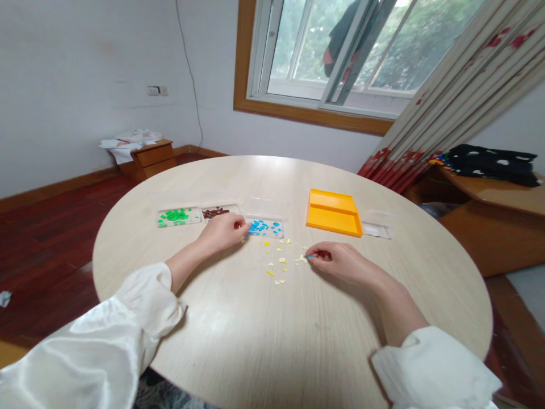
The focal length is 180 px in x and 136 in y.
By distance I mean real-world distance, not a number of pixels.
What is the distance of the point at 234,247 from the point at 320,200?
31.2cm

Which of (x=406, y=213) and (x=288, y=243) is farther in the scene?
(x=406, y=213)

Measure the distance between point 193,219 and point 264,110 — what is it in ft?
5.873

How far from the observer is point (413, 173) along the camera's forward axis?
1.673 metres

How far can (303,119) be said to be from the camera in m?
1.671

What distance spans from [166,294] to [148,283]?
0.028m

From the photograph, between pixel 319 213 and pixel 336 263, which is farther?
pixel 319 213

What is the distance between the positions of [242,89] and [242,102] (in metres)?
0.124

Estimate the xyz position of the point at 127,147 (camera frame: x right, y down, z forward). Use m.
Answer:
(-1.144, -0.591, 1.291)

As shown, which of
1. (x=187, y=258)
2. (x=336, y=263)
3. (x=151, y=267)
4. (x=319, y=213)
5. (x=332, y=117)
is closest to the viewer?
(x=151, y=267)

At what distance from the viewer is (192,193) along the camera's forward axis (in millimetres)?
472

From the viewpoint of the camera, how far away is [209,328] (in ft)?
0.773

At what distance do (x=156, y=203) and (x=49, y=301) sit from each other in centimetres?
108.9

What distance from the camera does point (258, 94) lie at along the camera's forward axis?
1.648 metres

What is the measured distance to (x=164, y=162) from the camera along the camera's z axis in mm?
1594

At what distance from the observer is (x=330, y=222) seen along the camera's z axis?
0.468m

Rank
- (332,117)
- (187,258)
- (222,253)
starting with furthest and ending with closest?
(332,117) > (222,253) > (187,258)

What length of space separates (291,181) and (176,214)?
393 mm

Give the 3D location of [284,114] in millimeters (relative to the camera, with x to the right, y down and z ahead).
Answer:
(92, -1076, 1681)

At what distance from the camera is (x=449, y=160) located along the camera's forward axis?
4.224 feet

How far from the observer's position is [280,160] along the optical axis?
808mm

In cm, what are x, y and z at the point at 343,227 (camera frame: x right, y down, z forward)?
(16.5, 7.4, 46.3)
